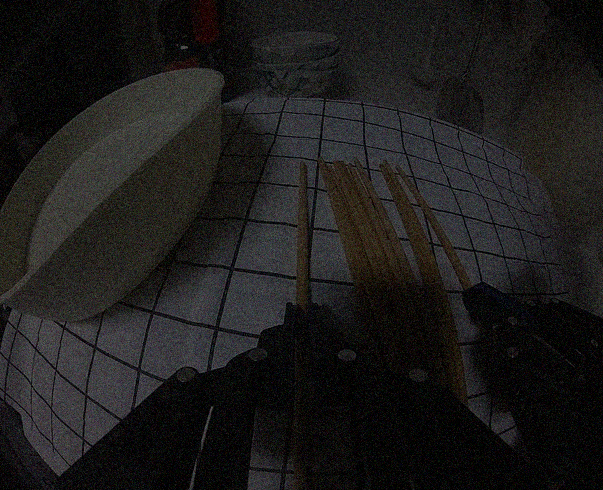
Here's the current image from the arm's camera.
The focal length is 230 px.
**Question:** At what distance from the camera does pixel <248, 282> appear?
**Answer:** 13.8cm.

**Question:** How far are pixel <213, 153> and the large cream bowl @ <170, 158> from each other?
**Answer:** 6.2cm.

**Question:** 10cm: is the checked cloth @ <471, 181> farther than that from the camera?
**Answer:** Yes.

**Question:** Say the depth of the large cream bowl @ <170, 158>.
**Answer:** 9.1cm.

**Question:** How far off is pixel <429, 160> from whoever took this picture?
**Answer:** 21.9cm.

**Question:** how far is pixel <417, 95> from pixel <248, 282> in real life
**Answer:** 41.2cm.

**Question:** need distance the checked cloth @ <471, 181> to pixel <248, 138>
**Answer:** 25.9cm.

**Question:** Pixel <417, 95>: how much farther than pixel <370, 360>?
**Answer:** 22.9cm.

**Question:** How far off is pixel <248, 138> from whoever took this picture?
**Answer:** 21.7cm.

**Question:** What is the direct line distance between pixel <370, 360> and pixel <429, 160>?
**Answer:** 23.7cm.

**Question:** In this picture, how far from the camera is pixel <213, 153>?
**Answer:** 14.7cm.

